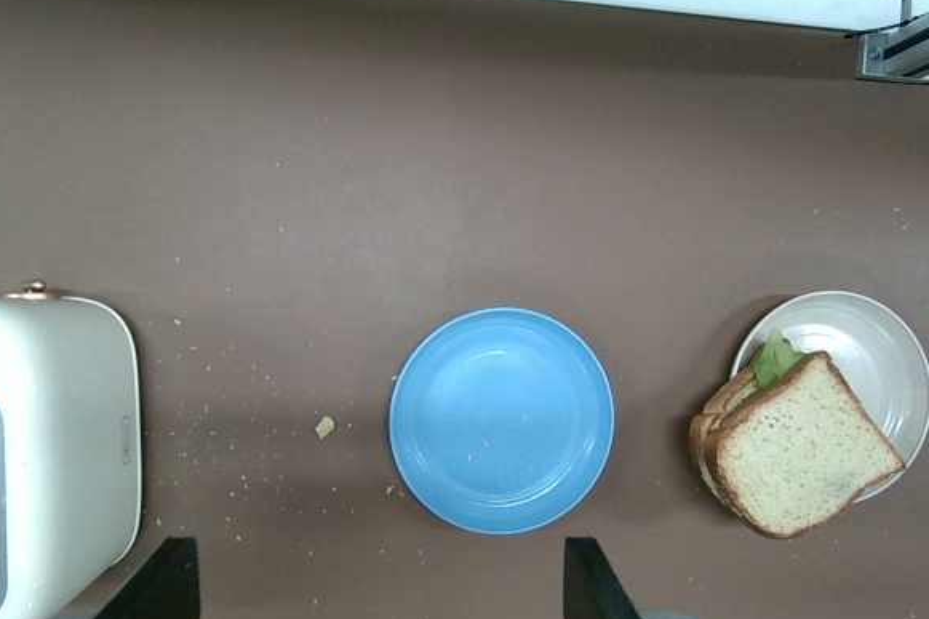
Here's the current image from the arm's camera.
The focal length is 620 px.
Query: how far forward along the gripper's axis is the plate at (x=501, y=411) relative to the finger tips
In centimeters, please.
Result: Approx. 38.6 cm.
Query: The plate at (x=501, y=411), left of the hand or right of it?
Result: Right.
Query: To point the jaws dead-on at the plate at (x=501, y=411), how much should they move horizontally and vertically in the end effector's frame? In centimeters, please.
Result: Right: 8.0 cm and down: 5.8 cm.
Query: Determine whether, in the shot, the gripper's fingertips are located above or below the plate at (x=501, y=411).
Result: Below.
